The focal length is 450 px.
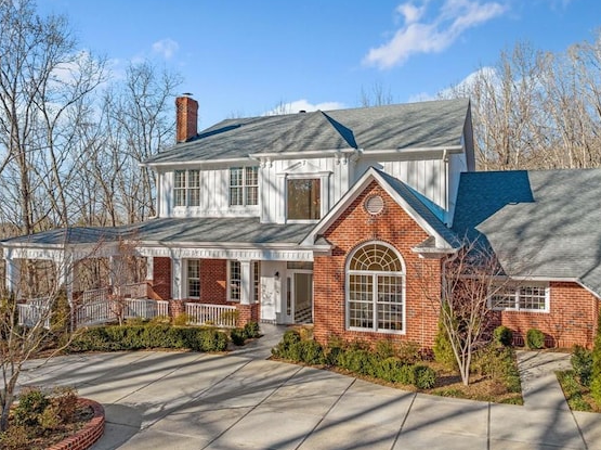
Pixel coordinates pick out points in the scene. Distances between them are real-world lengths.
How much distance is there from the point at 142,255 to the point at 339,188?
28.3ft

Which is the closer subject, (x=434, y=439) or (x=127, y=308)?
(x=434, y=439)

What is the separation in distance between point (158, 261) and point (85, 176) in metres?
17.4

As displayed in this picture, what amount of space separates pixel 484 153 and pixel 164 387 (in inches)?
1366

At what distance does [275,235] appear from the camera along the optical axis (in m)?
17.0

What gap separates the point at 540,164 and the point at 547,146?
1476mm

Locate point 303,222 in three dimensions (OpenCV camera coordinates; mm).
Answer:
(133, -89, 18124)

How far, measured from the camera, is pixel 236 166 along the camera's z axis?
20.0 meters

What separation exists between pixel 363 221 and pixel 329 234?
1.18 meters

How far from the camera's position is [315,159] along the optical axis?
17852 mm

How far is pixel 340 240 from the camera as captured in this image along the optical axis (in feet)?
46.9

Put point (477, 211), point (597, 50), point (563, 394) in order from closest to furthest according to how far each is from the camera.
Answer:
1. point (563, 394)
2. point (477, 211)
3. point (597, 50)

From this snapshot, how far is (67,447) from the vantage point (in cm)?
769

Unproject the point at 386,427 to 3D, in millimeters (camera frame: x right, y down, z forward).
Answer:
(1695, 4008, 8914)

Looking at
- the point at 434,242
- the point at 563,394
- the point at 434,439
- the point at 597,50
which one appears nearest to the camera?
the point at 434,439

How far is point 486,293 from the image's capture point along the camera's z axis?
13671 millimetres

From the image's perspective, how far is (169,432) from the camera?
882 cm

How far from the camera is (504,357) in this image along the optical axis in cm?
1271

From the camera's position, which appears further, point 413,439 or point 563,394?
point 563,394

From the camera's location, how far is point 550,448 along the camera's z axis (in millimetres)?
7992

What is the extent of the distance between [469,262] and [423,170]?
4.09 m

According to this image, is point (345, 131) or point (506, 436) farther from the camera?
point (345, 131)

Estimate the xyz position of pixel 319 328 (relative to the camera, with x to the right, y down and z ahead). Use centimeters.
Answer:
(63, 331, 1449)
